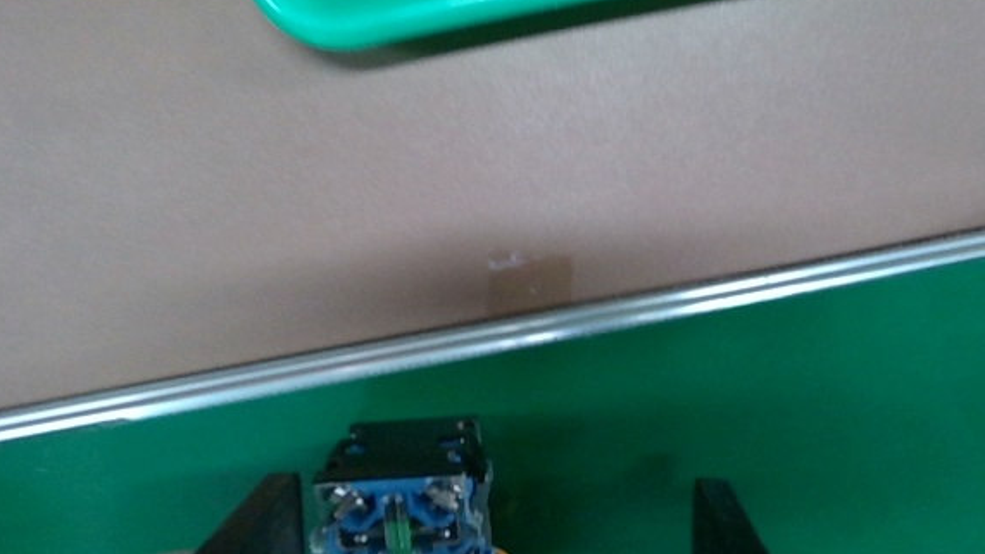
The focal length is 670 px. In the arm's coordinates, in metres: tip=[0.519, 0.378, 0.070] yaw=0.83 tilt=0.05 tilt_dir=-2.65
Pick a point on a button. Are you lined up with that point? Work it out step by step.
Button: at (406, 553)
Spot straight below the gripper: (503, 496)
Gap right in the image: about -0.018 m
Gap up in the image: about 0.000 m
Image right, in the arm's axes = (cos(yaw), sin(yaw)) = (cos(0.83), sin(0.83)) = (0.675, 0.738)
Image up, in the arm's axes = (-sin(yaw), cos(yaw)) = (-0.738, 0.675)
Move = gap right * image right + gap up * image up = -0.018 * (0.675, 0.738) + 0.000 * (-0.738, 0.675) = (-0.012, -0.013) m
Target = tip + move = (0.519, 0.378) + (-0.012, -0.013) = (0.507, 0.365) m
Length of the move = sqrt((-0.012)^2 + (-0.013)^2) = 0.018 m
Lined up (within 0.02 m)? 0.018 < 0.02, so yes
